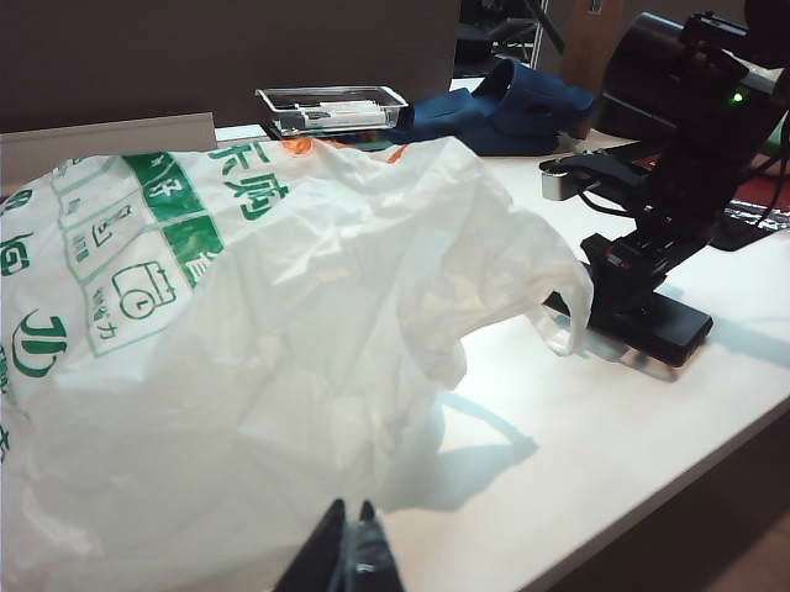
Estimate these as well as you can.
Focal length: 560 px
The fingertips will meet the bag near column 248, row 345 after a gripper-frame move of 2.1 inches to the left, 1.8 inches down and 4.7 inches forward.
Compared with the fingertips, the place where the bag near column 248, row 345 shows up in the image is higher.
